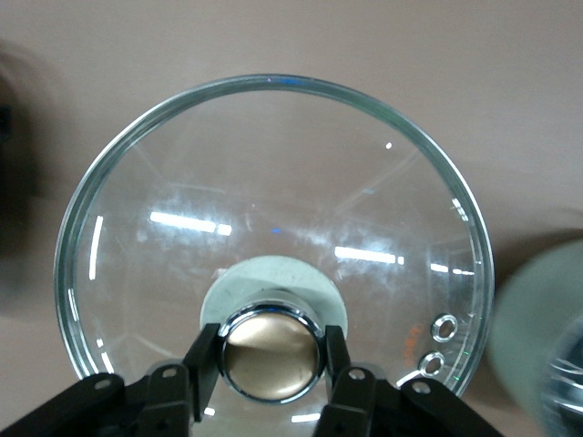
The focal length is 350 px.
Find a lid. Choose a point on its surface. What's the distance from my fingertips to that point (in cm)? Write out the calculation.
Where the fingertips would meet: at (272, 355), depth ≈ 16.4 cm
Lid: at (173, 216), depth ≈ 21.9 cm
Ahead = object depth − fingertip depth = 21.9 − 16.4 = 5.5 cm
Right of the fingertips ≈ -6.5 cm
Down from the fingertips ≈ -6.6 cm
Straight-line distance = √(ahead² + right² + down²) = √(5.5² + (-6.5)² + (-6.6)²) = 10.8 cm
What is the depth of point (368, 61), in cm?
42.3
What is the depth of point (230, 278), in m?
0.16
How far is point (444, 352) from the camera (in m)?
0.21
